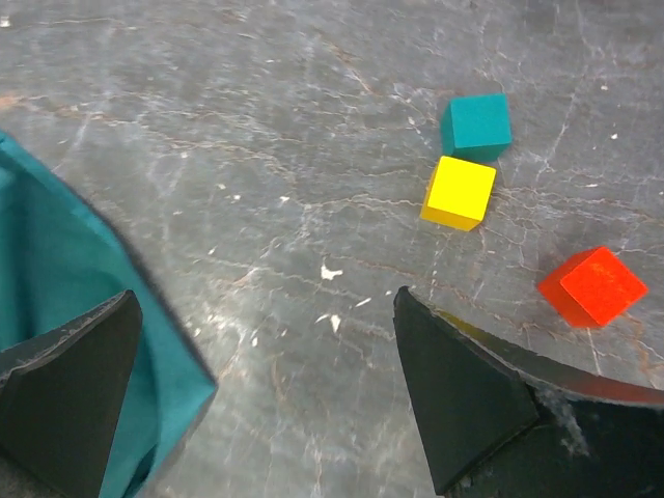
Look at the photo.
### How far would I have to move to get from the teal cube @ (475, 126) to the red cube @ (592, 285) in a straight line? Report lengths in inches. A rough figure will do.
3 inches.

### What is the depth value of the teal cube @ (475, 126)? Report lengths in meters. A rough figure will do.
0.21 meters.

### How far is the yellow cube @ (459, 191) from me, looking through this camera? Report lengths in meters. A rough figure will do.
0.20 meters.

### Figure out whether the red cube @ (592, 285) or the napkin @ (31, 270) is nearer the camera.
The red cube.

